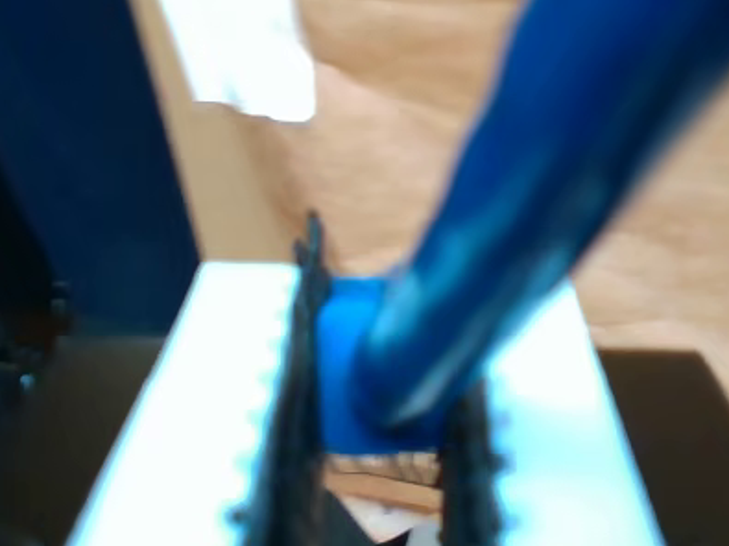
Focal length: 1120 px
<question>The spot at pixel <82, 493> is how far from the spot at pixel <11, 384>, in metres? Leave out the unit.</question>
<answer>0.506</answer>
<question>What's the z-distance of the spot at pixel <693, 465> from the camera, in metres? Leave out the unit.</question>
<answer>0.080</answer>
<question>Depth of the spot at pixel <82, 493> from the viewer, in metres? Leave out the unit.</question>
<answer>0.078</answer>
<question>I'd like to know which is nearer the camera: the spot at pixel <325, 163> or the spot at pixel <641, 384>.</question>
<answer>spot at pixel <641, 384></answer>
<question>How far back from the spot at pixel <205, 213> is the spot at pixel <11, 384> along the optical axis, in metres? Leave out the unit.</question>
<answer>0.122</answer>
